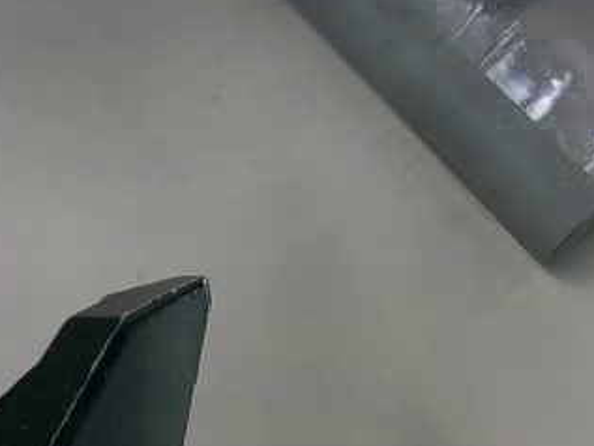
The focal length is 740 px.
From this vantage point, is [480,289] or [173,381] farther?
[480,289]

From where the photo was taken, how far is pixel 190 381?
0.331ft

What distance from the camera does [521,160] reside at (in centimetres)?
21.7

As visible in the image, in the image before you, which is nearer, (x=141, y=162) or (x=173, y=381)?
(x=173, y=381)

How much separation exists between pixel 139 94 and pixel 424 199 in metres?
0.099

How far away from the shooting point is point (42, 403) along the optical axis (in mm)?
68

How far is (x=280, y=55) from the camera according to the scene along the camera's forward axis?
10.37 inches

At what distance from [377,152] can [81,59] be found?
104 mm

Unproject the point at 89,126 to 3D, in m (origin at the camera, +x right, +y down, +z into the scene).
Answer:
(-0.065, -0.031, 0.240)

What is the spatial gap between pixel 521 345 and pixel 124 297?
0.148 meters

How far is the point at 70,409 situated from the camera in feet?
0.221

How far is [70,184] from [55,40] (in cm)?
6.1

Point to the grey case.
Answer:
(527, 70)

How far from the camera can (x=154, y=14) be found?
0.268 metres

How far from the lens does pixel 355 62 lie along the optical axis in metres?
0.245

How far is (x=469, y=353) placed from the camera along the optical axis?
20.9cm

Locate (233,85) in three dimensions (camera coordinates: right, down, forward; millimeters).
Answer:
(-21, -47, 254)
